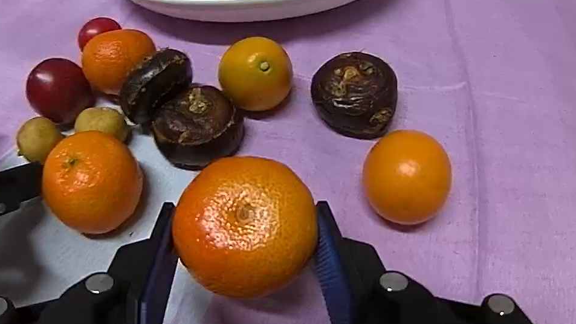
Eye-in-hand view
Side to side, the width of the tangerine is about 42 millimeters.
Between the tangerine and the orange fruit, the more distant from the lens is the orange fruit.
A string stretched from the tangerine at (246,225) to the orange fruit at (406,177) would measure 67 millimeters.
